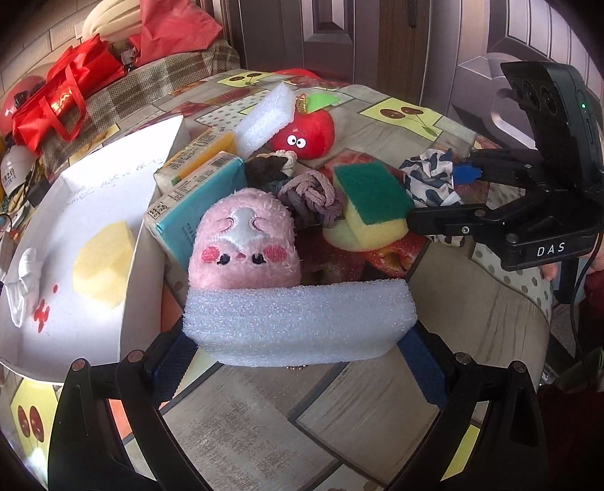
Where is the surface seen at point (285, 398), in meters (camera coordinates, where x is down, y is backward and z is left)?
(0.078, -0.101, 0.007)

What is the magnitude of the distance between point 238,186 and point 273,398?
12.9 cm

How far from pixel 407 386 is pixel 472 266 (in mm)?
101

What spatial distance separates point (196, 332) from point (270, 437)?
0.069 meters

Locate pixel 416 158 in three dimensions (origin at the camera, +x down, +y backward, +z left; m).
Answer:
(-0.066, -0.147, -0.087)

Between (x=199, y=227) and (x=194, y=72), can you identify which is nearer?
(x=199, y=227)

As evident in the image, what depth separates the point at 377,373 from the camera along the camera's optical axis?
0.106 meters

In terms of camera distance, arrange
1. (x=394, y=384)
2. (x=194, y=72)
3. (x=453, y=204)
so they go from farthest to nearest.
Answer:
(x=194, y=72)
(x=453, y=204)
(x=394, y=384)

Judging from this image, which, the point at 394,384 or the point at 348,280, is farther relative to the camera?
the point at 348,280

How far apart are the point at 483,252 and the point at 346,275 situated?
0.119 meters

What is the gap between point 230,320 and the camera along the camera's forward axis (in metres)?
0.080

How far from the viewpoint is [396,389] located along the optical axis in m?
0.099

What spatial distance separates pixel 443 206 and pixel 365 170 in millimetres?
62

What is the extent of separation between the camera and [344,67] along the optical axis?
58.3cm

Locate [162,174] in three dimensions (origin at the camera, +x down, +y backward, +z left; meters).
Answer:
(-0.050, -0.134, 0.093)

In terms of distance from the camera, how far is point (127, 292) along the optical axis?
3.66 inches

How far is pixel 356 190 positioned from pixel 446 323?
104 mm

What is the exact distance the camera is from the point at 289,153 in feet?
0.573

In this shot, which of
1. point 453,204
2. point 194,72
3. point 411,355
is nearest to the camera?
point 411,355

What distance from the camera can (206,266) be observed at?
10.7 centimetres

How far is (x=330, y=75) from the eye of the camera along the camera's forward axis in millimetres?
641

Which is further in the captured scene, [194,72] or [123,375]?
[194,72]

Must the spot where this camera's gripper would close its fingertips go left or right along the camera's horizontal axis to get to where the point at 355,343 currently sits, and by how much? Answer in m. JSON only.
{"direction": "right", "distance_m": 0.022}

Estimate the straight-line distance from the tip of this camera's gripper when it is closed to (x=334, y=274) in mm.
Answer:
32

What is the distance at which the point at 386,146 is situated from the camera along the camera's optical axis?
0.760 ft

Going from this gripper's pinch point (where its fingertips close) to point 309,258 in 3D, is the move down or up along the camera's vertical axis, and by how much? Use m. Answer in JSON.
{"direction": "up", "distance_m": 0.028}

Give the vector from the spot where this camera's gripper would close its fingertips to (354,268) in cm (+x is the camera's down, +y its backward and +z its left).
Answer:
(-2.1, -1.5, -3.6)
